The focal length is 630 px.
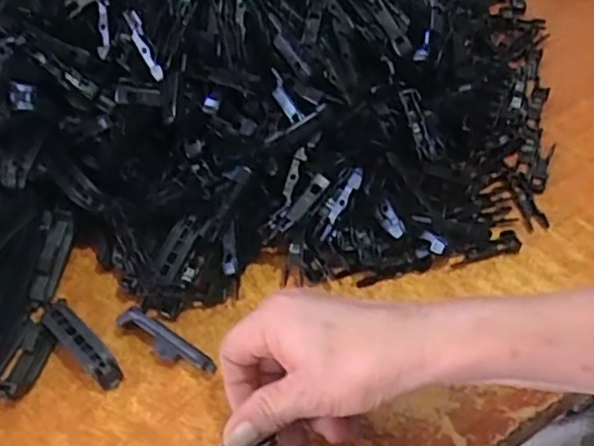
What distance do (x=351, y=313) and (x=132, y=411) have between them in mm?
162

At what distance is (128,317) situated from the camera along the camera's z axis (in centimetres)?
41.3

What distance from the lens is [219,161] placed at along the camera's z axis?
0.450 m

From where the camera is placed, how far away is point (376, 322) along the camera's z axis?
1.033 ft

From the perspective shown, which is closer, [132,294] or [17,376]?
[17,376]

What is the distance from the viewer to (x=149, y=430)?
14.96 inches

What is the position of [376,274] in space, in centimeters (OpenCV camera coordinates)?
(5.5, 3.6, 43.8)

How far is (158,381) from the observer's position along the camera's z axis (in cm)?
40.0

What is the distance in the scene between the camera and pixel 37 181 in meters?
0.446

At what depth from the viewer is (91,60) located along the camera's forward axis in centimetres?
46.6

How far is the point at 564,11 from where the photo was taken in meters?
0.641

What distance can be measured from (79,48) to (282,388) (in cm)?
29.5

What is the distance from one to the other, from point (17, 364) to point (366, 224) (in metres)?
0.249

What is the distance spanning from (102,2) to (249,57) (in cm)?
11.3

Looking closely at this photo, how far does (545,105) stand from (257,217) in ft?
0.921

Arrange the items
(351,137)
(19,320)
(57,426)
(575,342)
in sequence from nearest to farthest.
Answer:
(575,342) < (57,426) < (19,320) < (351,137)

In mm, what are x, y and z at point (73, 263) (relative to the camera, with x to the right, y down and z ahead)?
(-165, 30, 465)

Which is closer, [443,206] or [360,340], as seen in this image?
[360,340]

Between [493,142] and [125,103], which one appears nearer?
[125,103]

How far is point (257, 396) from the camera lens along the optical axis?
33.7 cm

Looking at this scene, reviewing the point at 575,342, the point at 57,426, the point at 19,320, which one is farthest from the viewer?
the point at 19,320

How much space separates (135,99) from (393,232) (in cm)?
20.7

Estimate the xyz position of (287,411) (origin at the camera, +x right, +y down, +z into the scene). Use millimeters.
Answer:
(-5, 97, 327)
